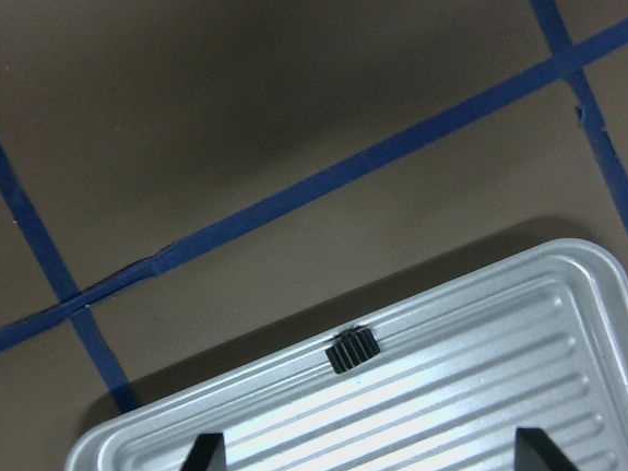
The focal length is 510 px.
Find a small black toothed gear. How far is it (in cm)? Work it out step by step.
Position in the image: (353, 352)
Opposite edges: (329, 359), (374, 336)
Size in pixels = √((374 - 329)² + (359 - 336)²) = 51 px
Real size ≈ 2.2 cm
Depth = focal length × real size / size in pixels = 510 × 2.2 / 51 = 22.0 cm
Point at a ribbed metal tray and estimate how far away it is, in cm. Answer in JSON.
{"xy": [523, 317], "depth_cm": 22.3}
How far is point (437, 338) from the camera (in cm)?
22.3
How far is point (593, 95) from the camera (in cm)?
21.8
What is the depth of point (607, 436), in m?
0.227
